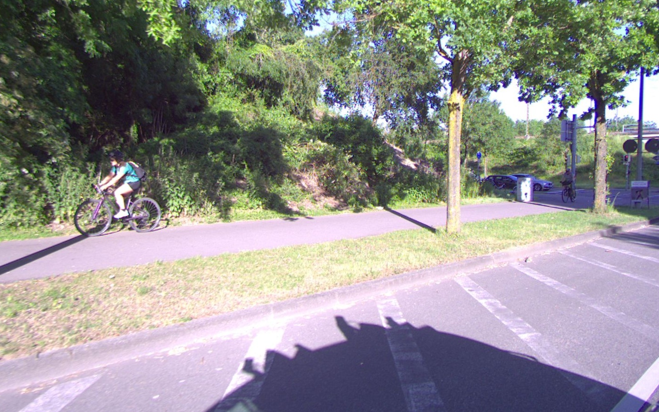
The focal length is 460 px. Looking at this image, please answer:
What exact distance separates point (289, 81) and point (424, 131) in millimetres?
10776

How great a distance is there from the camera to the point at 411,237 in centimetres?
1009

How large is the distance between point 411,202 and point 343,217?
555 cm

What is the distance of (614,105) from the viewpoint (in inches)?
664

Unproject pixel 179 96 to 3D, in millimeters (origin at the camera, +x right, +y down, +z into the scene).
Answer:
(-5450, -3795, 16289)

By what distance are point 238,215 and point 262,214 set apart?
0.82m

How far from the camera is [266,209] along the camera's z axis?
13.0 m

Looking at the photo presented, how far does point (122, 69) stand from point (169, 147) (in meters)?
3.94

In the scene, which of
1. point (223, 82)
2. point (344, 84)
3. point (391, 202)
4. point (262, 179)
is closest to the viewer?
point (262, 179)

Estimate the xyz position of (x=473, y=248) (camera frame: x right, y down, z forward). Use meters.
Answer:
(2.61, 0.74, 8.77)

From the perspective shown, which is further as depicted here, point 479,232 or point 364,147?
point 364,147

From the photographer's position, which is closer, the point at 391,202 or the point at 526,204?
the point at 391,202

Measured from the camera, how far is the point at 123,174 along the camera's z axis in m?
8.88

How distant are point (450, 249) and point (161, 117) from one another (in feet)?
43.8

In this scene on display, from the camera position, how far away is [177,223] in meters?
10.6

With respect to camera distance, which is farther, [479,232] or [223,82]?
[223,82]

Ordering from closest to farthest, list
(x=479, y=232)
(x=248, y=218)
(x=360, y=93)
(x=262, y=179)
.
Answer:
(x=479, y=232)
(x=248, y=218)
(x=262, y=179)
(x=360, y=93)

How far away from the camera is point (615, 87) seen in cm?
1652

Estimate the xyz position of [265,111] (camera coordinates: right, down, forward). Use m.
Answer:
(-2.63, -3.72, 18.62)

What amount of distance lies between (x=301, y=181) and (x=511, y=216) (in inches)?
272

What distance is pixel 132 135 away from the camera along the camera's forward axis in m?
18.3

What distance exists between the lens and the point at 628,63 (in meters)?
15.9

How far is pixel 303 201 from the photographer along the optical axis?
15010mm
